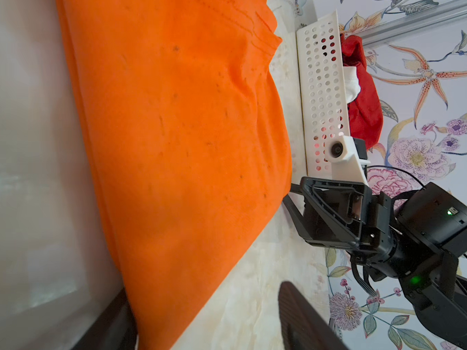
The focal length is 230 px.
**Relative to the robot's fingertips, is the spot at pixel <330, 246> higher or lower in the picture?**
higher

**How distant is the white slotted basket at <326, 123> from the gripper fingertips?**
44 cm

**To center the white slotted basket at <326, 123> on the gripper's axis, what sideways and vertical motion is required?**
right by 23 cm, down by 4 cm

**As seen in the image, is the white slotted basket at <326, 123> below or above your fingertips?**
above

